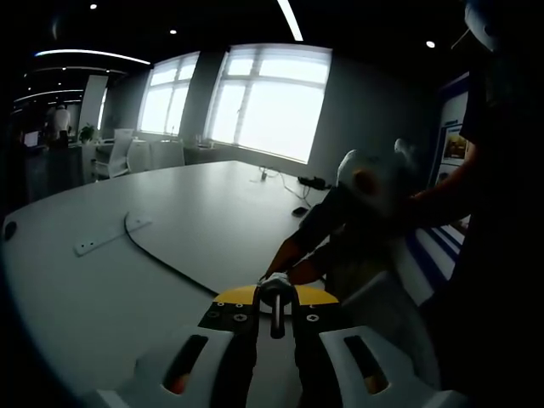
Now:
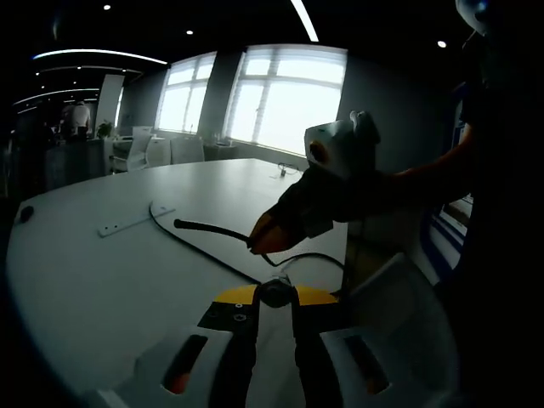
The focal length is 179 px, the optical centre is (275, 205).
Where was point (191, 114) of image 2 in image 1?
[173, 115]
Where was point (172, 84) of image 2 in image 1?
[155, 85]
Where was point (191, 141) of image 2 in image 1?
[172, 143]
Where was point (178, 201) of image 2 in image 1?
[154, 213]
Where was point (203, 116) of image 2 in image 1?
[185, 118]
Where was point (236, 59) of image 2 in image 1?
[219, 59]
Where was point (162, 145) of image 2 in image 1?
[144, 148]
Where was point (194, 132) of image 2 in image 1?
[175, 134]
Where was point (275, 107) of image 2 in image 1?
[257, 108]
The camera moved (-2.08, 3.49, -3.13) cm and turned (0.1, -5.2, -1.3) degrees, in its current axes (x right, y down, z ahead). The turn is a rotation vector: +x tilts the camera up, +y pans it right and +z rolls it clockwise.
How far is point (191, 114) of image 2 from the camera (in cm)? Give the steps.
Same point in image 1: (173, 115)
Lens distortion: too large to triangulate
Estimated depth ≈ 309.4 cm
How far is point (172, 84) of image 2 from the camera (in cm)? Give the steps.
Same point in image 1: (155, 85)
Lens distortion: too large to triangulate
Estimated depth ≈ 317.4 cm
